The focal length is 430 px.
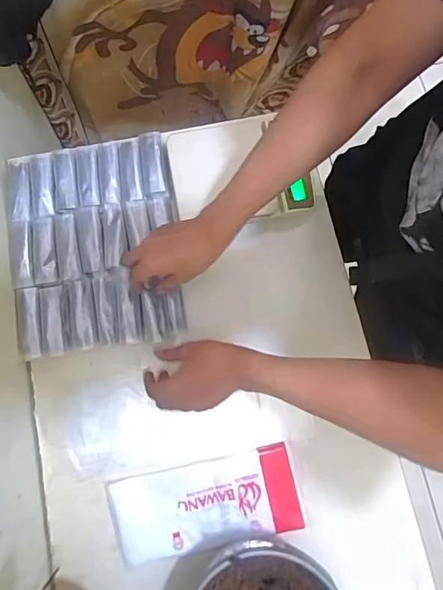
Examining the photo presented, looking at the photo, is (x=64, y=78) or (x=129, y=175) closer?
(x=129, y=175)

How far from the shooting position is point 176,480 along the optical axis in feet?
2.15

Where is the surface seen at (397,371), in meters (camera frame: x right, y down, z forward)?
(0.159, 0.064, 0.440)

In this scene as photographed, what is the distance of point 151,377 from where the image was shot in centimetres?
59.8

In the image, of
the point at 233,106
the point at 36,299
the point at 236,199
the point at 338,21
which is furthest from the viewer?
the point at 233,106

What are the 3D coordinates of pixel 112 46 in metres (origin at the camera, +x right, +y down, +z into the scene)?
(-0.240, -0.549, 0.855)

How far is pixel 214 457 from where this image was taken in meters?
0.67

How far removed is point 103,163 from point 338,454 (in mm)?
544

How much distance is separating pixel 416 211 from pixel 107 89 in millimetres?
874

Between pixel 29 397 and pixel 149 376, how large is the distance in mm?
173

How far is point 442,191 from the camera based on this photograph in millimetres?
381

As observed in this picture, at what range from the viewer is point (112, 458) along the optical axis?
0.64 meters

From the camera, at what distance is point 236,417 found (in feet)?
2.20

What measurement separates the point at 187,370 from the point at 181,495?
21.8 centimetres

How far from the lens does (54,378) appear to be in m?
0.62

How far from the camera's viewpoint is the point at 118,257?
25.08 inches

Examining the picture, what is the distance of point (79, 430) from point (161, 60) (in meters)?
0.81

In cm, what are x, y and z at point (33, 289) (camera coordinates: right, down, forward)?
(-27.7, -1.2, 62.0)

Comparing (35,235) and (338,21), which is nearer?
(35,235)

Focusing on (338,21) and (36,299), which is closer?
(36,299)

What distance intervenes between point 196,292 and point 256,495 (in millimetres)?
289

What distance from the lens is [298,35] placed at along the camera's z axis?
2.906ft

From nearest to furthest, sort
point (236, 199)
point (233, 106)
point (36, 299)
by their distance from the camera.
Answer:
point (236, 199), point (36, 299), point (233, 106)
